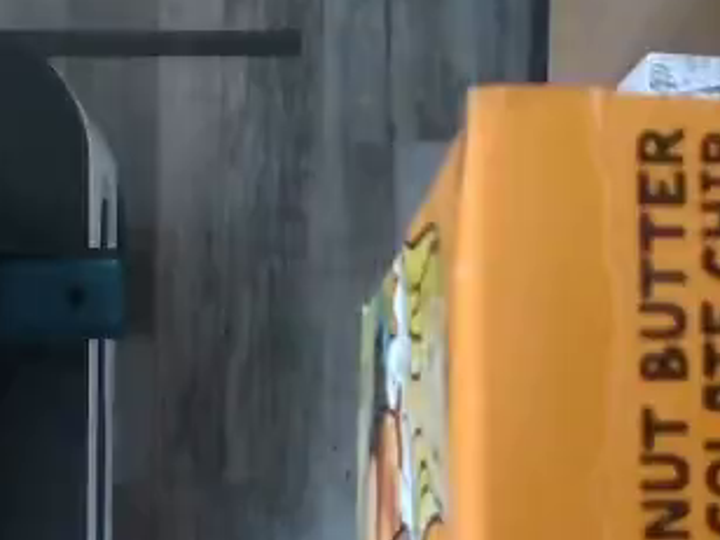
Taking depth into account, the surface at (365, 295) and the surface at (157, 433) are 0.180 m apart.
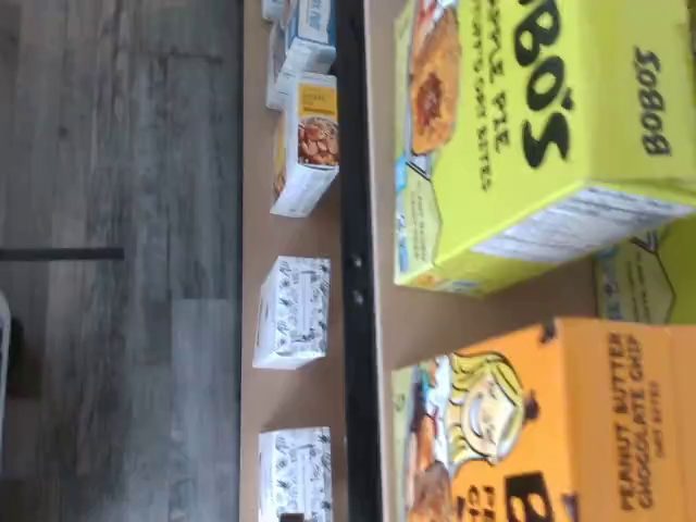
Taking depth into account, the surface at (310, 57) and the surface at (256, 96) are 0.238 m apart.
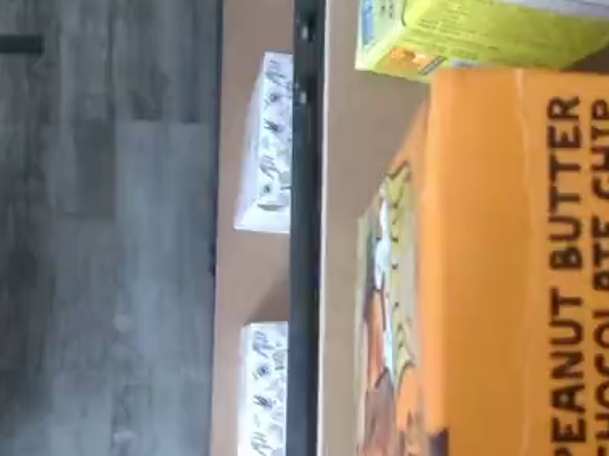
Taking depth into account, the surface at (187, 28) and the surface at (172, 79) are 0.056 m apart.
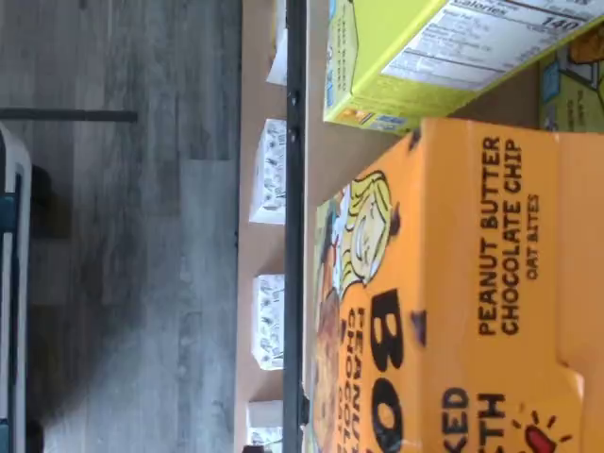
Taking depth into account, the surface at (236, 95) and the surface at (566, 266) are 0.942 m apart.
